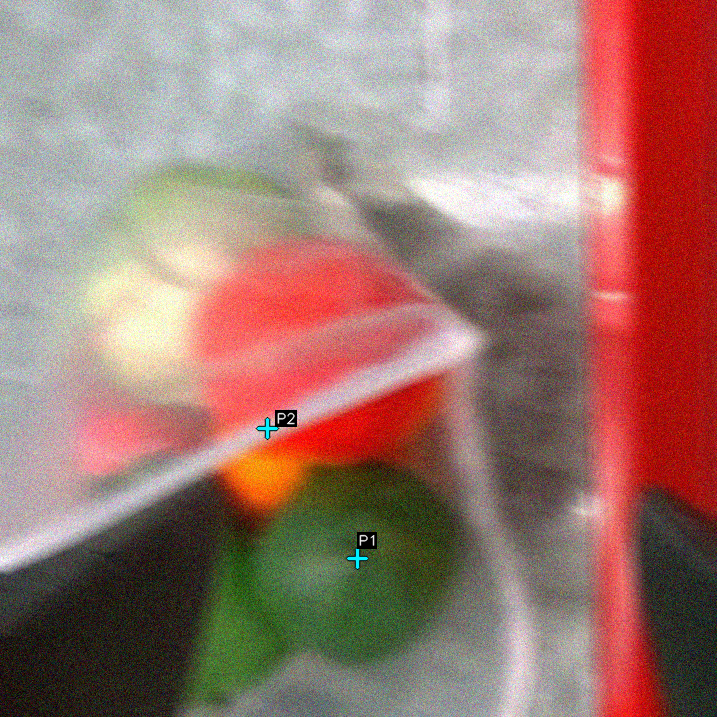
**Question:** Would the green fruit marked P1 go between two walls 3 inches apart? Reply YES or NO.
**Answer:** YES.

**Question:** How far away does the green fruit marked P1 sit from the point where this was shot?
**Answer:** ~10 inches.

